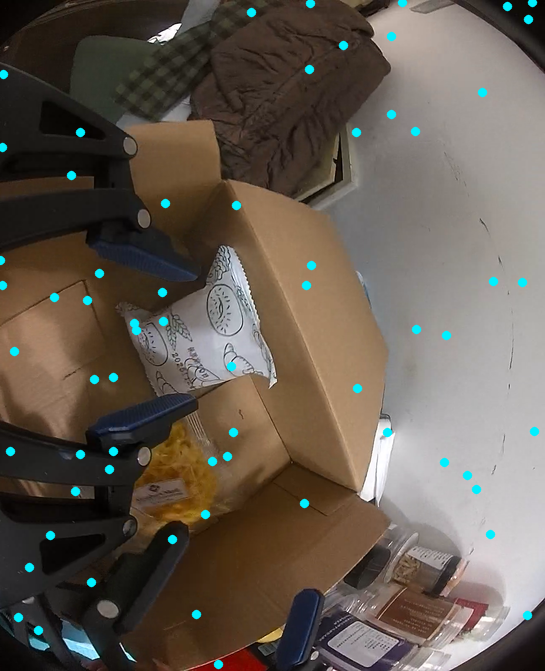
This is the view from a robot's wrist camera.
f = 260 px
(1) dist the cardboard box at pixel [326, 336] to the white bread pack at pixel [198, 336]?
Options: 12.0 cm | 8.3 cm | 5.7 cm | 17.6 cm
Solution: 8.3 cm
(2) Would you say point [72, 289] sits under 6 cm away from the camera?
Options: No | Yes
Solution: No
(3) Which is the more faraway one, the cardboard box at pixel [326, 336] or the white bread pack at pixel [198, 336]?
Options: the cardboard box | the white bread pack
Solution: the cardboard box
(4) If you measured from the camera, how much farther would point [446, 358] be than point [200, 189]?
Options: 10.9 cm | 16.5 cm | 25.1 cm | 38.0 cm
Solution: 16.5 cm
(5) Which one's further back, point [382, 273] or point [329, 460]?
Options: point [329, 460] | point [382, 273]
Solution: point [382, 273]
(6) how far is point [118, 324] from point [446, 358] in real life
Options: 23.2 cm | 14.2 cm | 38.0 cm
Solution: 38.0 cm
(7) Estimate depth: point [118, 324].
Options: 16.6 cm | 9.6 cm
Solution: 16.6 cm
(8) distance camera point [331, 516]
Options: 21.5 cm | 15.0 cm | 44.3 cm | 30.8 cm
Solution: 15.0 cm
